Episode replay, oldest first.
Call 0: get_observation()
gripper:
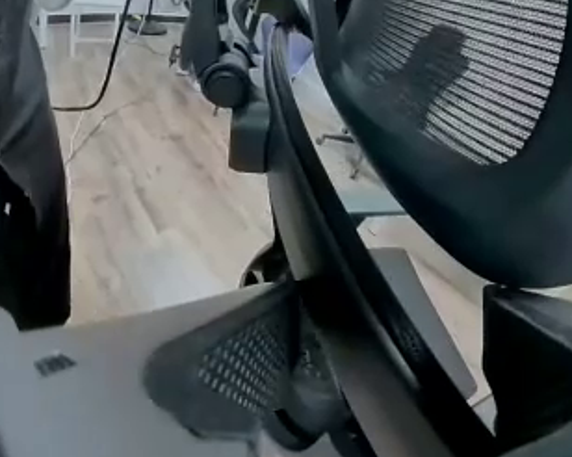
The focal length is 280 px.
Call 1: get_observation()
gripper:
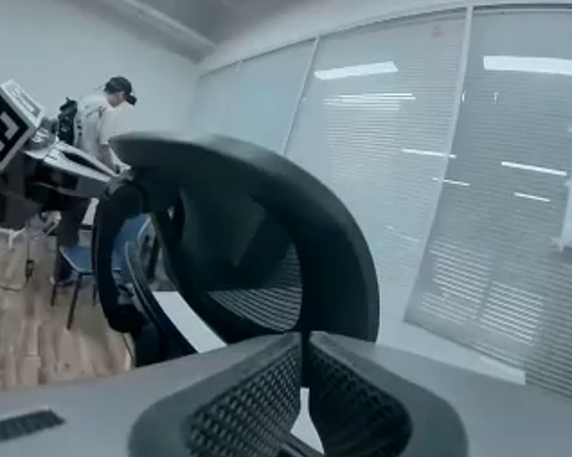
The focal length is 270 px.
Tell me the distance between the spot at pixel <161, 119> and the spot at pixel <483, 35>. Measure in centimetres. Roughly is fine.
Estimated: 317 cm.
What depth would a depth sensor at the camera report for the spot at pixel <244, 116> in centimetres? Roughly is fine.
Close to 220 cm.
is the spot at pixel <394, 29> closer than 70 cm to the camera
no
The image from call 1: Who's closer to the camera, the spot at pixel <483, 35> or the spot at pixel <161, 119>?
The spot at pixel <483, 35>, it seems.
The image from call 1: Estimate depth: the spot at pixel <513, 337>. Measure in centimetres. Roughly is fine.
Depth: 80 cm.
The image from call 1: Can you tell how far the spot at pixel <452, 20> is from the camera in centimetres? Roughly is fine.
103 cm.
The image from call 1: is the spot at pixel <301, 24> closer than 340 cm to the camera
yes
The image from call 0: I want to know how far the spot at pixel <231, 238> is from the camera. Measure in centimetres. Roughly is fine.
The depth is 125 cm.
